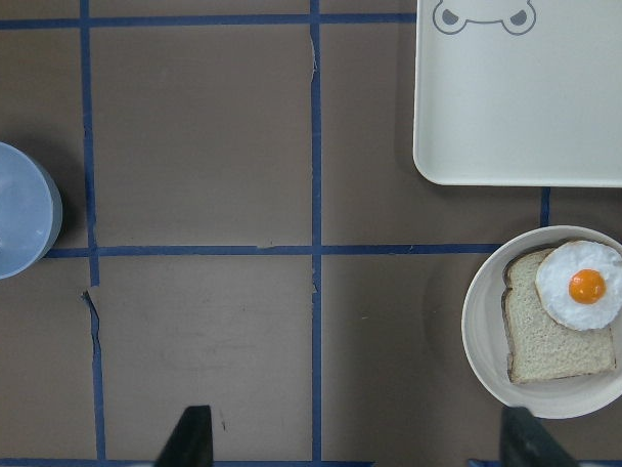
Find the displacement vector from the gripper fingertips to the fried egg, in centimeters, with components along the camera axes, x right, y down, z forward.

(25.3, -2.6, 31.1)

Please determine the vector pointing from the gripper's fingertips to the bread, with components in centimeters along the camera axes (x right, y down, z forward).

(22.7, 4.8, 32.7)

